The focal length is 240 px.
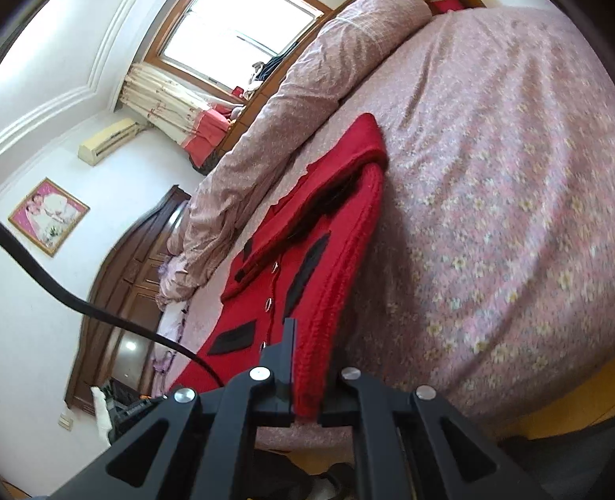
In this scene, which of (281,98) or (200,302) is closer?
(281,98)

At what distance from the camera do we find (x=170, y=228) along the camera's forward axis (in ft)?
6.04

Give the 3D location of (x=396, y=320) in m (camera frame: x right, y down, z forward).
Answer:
(0.071, 0.054, 0.176)

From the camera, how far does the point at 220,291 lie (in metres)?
0.69

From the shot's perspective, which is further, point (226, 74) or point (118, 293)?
point (226, 74)

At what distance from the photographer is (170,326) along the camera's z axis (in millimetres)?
1006

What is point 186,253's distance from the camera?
0.89 meters

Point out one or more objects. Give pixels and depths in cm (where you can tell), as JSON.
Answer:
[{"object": "black cable", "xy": [92, 309]}, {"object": "air conditioner", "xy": [108, 142], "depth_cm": 164.6}]

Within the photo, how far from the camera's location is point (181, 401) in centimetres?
5.8

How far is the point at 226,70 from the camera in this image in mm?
2153

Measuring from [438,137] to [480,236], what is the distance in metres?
0.14

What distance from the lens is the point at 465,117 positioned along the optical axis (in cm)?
18.9

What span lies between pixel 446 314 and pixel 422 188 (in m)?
0.12

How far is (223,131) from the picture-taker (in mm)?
2279

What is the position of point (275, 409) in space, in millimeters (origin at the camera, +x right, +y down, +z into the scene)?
(-10, 51, 65)

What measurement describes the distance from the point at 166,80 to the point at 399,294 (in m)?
3.15

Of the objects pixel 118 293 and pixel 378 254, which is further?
pixel 118 293

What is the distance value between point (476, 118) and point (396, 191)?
0.413ft
